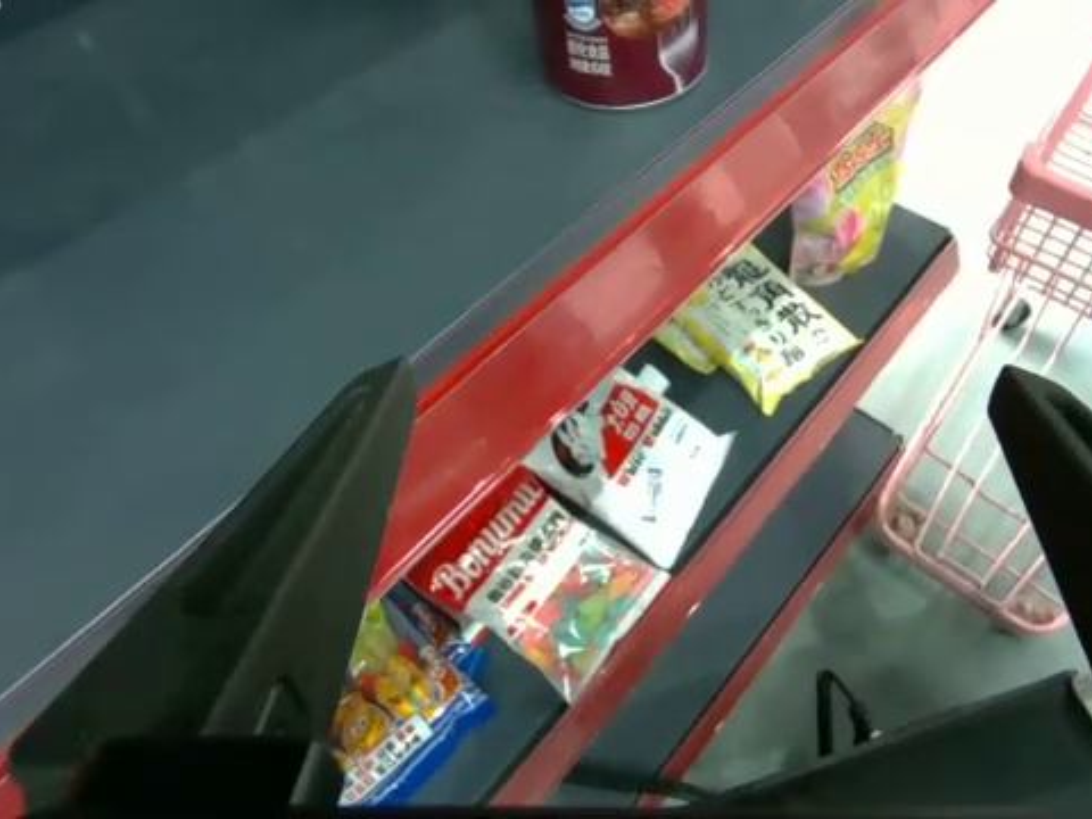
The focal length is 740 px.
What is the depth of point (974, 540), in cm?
109.7
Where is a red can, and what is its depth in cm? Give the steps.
Pixel: (624, 46)
Edges: (544, 54), (706, 54)
Size in pixels = 706 - 544 = 162 px
Actual size ≈ 6.1 cm
Distance = focal length * actual size / size in pixels = 740 * 6.1 / 162 = 27.9 cm
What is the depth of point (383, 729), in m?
0.520
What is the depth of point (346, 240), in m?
0.250
